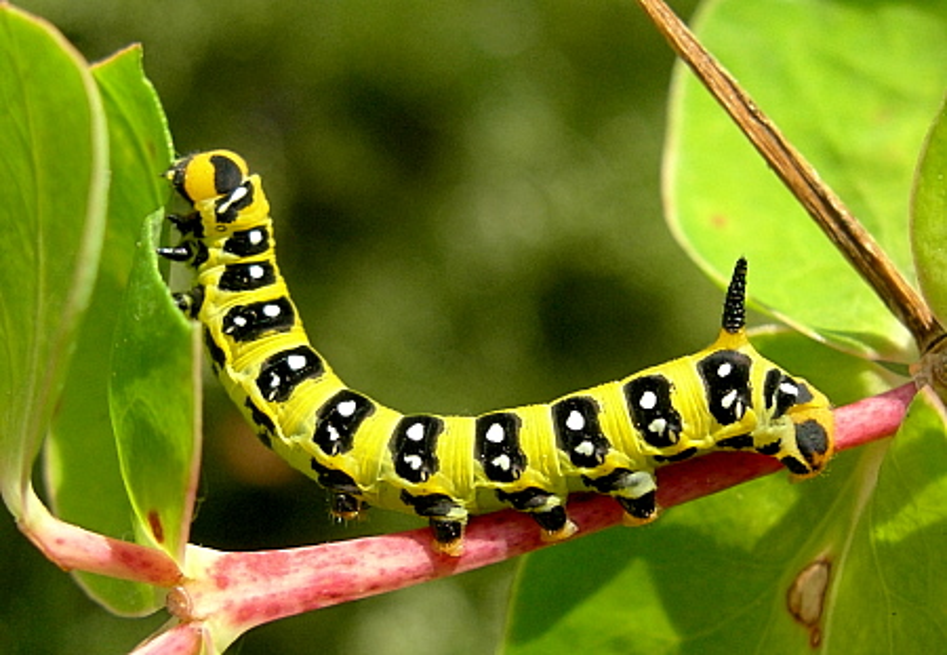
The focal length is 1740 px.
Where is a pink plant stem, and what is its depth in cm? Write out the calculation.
Pixel: (491, 542)
Edge pixels: (175, 611), (901, 415)
Size in the image = sqrt((901 - 175)^2 + (611 - 415)^2) = 752 px
Actual size ≈ 5.0 cm
Depth = focal length * actual size / size in the image = 1740 * 5.0 / 752 = 11.6 cm
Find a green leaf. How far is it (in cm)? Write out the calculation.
Pixel: (89, 373)
Edge pixels: (89, 592), (135, 49)
Size in the image = sqrt((135 - 89)^2 + (592 - 49)^2) = 545 px
Actual size ≈ 4.1 cm
Depth = focal length * actual size / size in the image = 1740 * 4.1 / 545 = 13.1 cm
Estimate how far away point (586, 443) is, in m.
0.129
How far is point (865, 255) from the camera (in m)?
0.124
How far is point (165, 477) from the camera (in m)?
0.113
